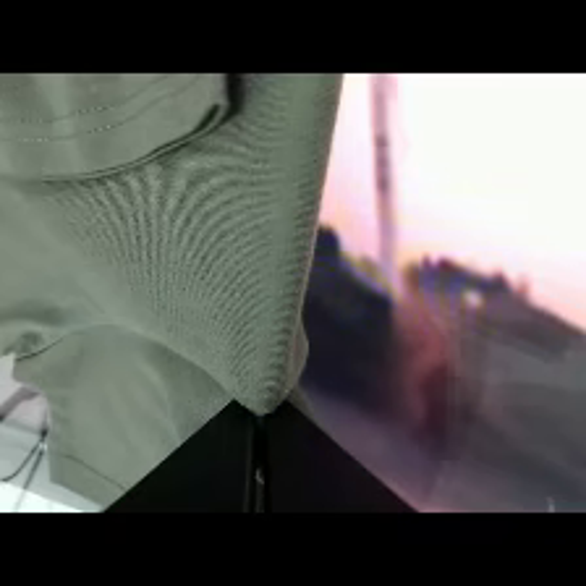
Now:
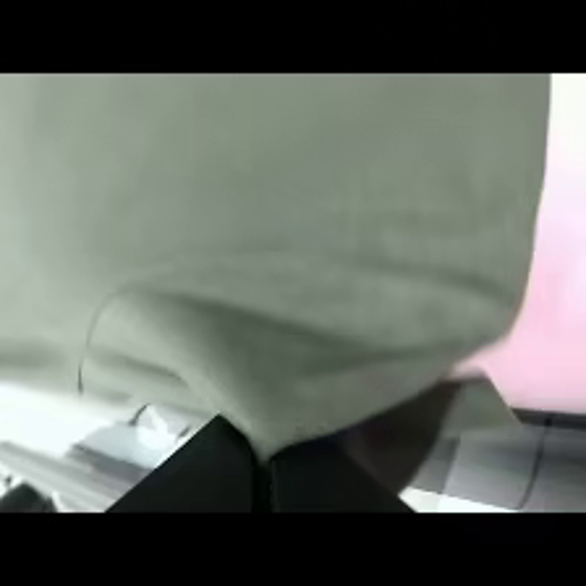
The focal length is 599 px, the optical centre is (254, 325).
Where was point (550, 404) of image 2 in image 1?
out of view
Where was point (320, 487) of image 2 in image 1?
on the gripper
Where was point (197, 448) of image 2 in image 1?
on the gripper
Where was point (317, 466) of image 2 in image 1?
on the gripper
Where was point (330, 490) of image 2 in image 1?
on the gripper
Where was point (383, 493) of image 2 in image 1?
on the gripper
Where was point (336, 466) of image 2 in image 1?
on the gripper
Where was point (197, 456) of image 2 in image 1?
on the gripper
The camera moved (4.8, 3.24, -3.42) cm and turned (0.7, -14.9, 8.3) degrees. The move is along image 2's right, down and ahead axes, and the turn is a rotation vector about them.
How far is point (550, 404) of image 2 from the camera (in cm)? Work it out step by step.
Same point in image 1: out of view, so can't triangulate
Depth by eye ≈ 18.6 cm
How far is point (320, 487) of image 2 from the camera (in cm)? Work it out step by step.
Same point in image 1: it moves with the camera, so can't triangulate
Depth by eye ≈ 13.1 cm
